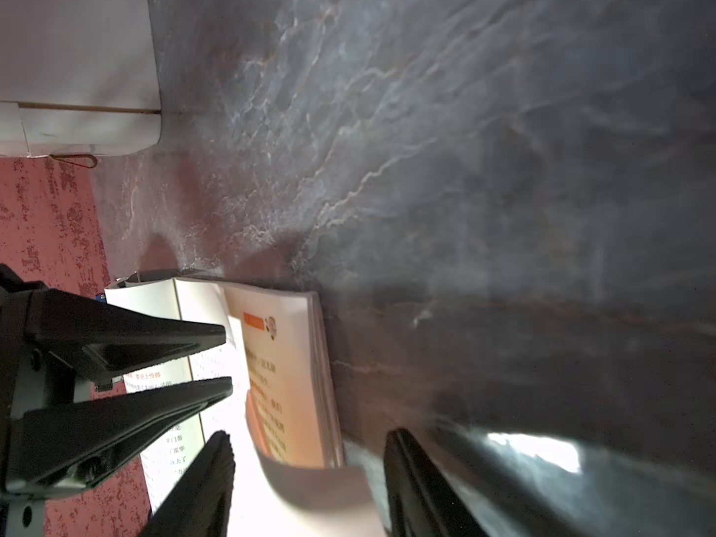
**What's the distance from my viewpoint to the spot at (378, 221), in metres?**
0.101 metres

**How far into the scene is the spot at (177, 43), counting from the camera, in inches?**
6.8 inches

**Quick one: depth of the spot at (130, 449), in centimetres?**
15.0 centimetres

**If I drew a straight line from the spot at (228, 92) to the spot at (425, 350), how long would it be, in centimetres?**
13.4 centimetres

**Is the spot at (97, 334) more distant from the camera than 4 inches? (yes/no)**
Yes

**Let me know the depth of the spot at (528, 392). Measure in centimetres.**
8.1 centimetres

